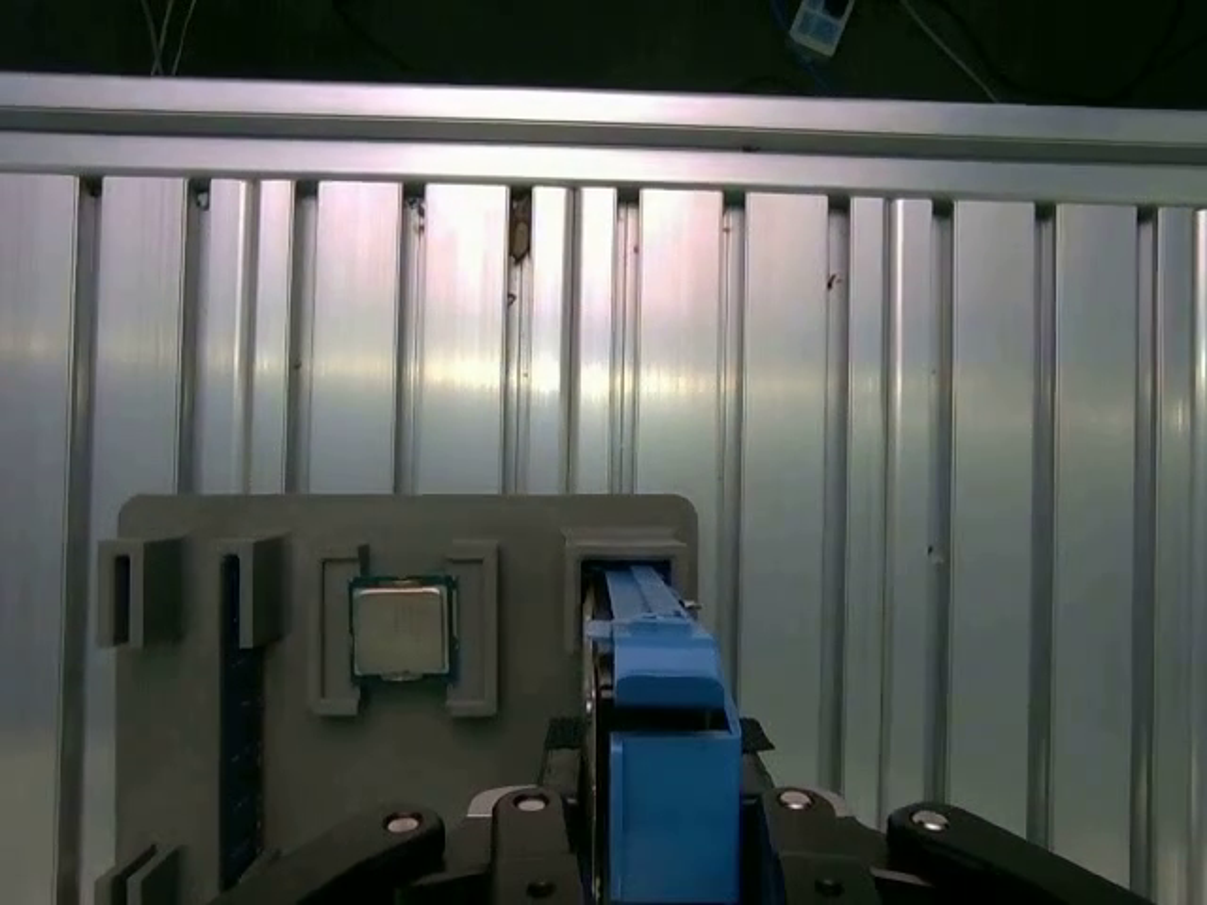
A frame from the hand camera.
### From this photo, how wide is the small square silver chip (inches)?
1.3

### Where along the depth axis is the small square silver chip, counting from the camera (inches)?
10.0

